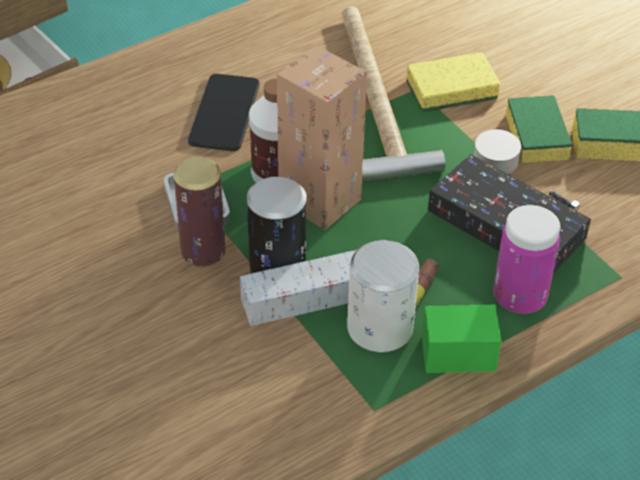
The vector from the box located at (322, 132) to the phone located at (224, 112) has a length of 28 cm.
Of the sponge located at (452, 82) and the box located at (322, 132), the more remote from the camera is the sponge.
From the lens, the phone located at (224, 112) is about 170 cm away.
